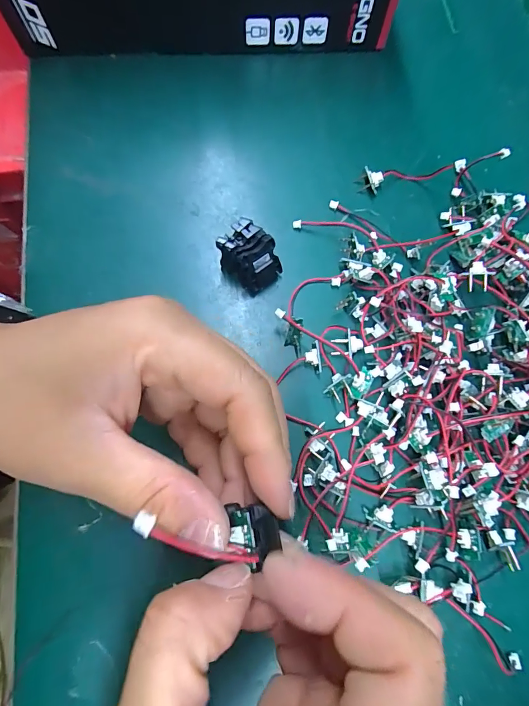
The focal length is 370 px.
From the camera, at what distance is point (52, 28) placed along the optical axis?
23.1 centimetres

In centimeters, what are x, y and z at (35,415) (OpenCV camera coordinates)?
(-6.6, 1.8, 10.8)

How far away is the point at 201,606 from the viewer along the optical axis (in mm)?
99

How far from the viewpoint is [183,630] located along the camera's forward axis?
0.094 meters

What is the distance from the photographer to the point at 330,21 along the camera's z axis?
9.34 inches

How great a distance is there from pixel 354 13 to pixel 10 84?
838 mm

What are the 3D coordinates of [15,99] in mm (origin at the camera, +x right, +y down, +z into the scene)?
(-515, -524, 770)

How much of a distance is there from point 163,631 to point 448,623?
13.7 cm

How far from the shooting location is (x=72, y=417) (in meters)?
0.109

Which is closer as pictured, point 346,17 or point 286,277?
point 286,277

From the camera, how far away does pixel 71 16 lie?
0.741 ft

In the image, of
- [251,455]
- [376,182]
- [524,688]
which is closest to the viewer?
[251,455]

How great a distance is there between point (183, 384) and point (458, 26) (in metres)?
0.331

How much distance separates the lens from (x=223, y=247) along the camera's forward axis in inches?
7.42

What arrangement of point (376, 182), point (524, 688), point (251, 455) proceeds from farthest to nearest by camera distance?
point (376, 182), point (524, 688), point (251, 455)

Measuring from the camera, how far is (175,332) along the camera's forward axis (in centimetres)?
11.3

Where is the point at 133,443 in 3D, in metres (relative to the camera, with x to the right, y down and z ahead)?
(-0.041, 0.028, 0.117)

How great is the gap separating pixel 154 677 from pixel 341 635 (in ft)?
0.149

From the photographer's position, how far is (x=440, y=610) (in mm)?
166

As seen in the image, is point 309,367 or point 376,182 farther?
point 376,182

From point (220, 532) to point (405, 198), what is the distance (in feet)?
0.679

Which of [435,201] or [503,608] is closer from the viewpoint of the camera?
[503,608]

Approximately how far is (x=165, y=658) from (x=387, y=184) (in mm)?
242
